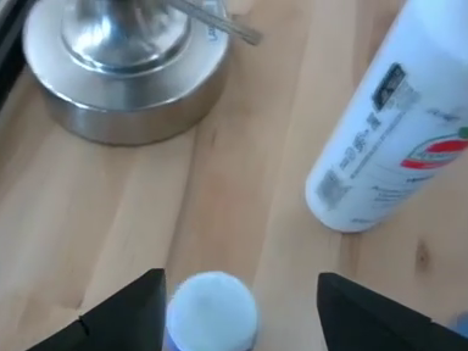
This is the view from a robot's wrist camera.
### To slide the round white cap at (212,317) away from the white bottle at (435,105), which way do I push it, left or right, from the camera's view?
left

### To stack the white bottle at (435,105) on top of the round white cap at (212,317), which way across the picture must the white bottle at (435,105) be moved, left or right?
left

